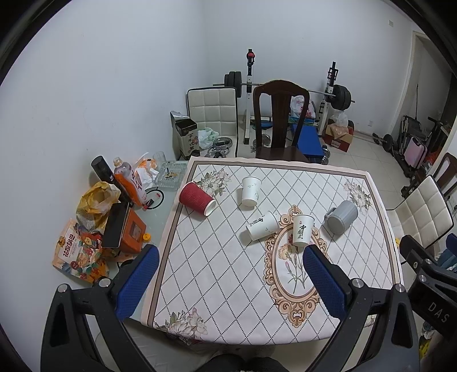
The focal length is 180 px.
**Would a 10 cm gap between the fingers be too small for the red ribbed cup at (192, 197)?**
no

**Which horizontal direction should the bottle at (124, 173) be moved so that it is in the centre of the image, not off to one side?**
right

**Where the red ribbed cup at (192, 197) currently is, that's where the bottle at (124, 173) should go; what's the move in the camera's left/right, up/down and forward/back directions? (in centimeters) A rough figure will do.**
right by 23; down by 8; forward by 6

